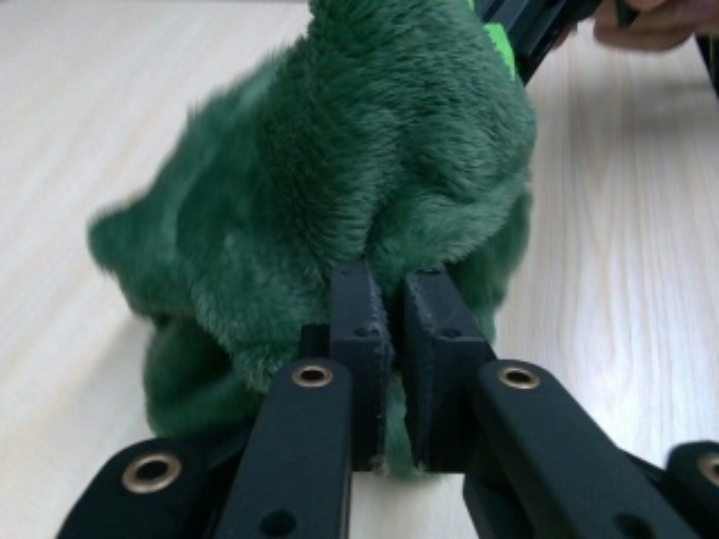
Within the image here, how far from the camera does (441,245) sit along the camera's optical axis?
0.10 metres

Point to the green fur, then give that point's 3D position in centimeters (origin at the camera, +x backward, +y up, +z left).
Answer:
[360, 169], at (-9.5, 1.9, 0.0)

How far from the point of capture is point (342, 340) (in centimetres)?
7.6

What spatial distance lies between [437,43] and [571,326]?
0.13 metres

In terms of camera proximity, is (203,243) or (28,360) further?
(28,360)

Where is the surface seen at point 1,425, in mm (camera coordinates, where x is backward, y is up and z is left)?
(-168, -56, 128)

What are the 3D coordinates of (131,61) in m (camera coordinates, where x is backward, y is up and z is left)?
(-0.350, 0.153, 0.167)

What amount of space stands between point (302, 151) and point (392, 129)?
0.060 ft

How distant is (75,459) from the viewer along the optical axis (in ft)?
0.52

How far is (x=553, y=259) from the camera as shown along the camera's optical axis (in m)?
0.21

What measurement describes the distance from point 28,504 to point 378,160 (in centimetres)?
15.6

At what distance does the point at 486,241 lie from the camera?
104mm

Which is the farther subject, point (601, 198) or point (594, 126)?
point (594, 126)

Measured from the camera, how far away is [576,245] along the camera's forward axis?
21.5 cm

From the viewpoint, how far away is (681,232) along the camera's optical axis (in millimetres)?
218

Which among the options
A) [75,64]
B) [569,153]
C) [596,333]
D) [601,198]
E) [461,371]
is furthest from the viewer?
[75,64]

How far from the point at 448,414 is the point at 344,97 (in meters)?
0.06

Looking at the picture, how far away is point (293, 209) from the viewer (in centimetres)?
10.1
